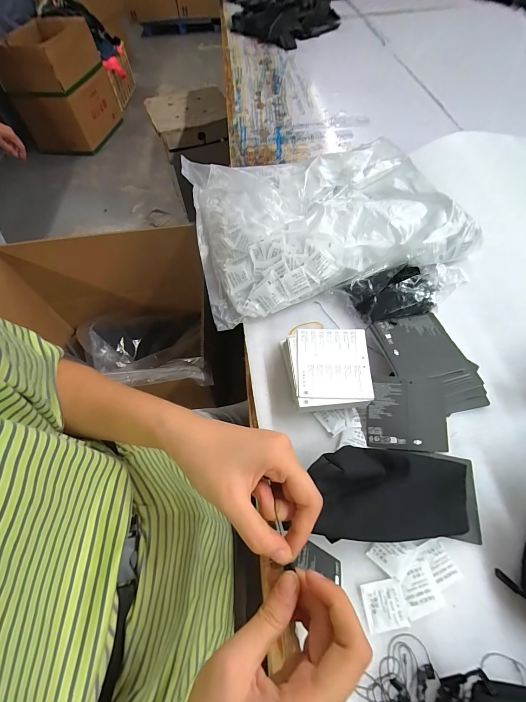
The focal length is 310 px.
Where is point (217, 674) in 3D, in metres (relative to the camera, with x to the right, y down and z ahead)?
(-0.025, 0.177, 0.168)

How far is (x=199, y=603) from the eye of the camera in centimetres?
31.8

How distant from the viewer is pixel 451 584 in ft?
1.023

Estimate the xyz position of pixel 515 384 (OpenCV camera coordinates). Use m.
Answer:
(0.357, 0.048, 0.431)

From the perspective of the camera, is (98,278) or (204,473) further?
(98,278)

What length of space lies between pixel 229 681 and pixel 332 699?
54 mm

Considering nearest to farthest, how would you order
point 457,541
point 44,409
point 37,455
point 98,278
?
point 37,455 → point 44,409 → point 457,541 → point 98,278

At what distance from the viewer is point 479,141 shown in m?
0.745

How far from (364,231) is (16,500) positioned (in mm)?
515

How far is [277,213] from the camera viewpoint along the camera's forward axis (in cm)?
50.2

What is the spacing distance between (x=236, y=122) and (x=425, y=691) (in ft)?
3.852

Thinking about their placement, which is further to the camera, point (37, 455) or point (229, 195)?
point (229, 195)

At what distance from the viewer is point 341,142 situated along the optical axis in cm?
82.5

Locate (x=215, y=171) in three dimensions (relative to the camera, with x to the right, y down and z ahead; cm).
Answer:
(-9.3, -34.9, 59.4)

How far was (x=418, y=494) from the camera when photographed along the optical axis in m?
0.304

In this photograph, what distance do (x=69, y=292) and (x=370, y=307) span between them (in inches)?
39.93

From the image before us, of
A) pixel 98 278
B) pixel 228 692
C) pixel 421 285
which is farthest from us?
pixel 98 278

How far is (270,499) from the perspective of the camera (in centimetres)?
22.1

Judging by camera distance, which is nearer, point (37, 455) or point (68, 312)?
point (37, 455)

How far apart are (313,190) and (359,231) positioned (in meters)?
0.159

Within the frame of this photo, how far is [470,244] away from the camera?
53.1cm

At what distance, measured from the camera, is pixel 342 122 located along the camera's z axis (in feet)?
2.943

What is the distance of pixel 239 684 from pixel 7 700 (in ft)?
0.431
